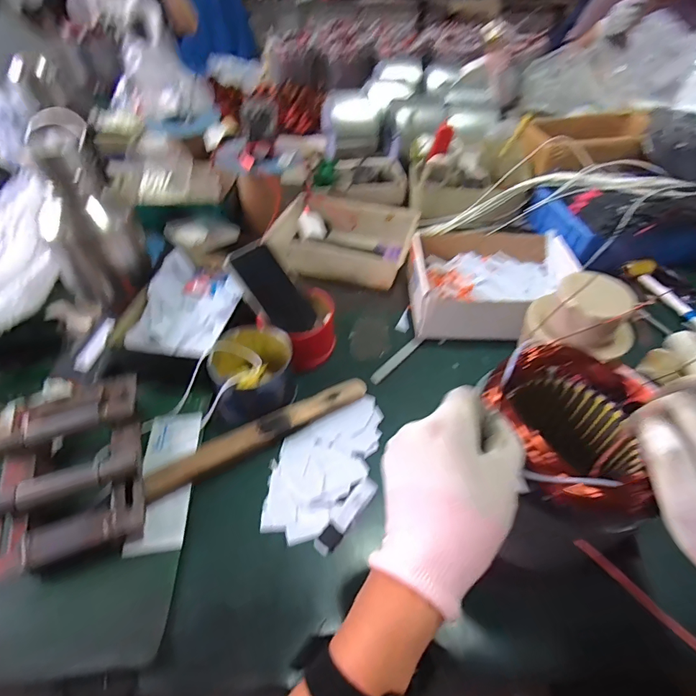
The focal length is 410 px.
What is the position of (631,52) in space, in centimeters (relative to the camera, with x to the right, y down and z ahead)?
(80.4, -83.7, 115.5)

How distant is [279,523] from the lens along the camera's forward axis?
0.42 m

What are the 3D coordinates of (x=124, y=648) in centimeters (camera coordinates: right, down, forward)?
(-18.8, 25.2, 34.3)

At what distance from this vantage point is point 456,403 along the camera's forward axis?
0.27 metres

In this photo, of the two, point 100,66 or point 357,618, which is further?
point 100,66

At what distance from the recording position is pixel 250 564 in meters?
0.39

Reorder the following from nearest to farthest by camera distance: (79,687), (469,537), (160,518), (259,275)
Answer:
(469,537), (79,687), (160,518), (259,275)

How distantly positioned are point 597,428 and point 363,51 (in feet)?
4.56

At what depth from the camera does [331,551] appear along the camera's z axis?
40.2 centimetres

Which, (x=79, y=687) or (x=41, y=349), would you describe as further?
(x=41, y=349)

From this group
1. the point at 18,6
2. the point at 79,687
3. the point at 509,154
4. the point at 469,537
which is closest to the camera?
the point at 469,537

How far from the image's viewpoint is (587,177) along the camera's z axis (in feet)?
2.56

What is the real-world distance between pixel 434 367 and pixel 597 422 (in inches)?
9.75

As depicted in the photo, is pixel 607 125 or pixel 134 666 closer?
pixel 134 666

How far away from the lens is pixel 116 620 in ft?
1.18

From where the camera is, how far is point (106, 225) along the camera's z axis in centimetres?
57.9

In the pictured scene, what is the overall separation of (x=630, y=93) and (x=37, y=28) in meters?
1.99

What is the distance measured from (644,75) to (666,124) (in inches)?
23.88

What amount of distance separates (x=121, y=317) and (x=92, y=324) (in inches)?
3.43

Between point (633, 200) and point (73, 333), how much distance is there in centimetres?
90.0

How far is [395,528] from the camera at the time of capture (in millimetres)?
262

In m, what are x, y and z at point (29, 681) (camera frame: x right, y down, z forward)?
(-0.257, 0.269, 0.328)

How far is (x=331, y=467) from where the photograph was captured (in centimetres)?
45.8
